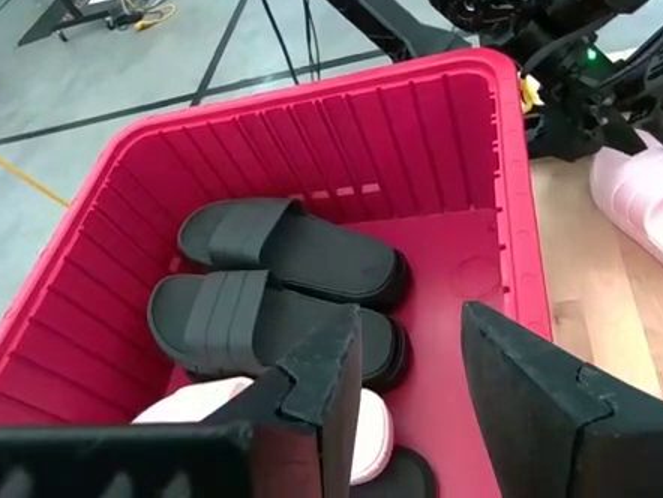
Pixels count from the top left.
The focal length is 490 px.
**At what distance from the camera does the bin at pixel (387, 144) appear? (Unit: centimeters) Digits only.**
53.4

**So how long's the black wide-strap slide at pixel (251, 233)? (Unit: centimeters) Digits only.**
27.8

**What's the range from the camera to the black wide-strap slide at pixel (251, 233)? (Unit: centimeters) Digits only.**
53.9

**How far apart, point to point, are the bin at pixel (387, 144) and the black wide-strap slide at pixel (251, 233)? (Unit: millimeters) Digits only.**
179

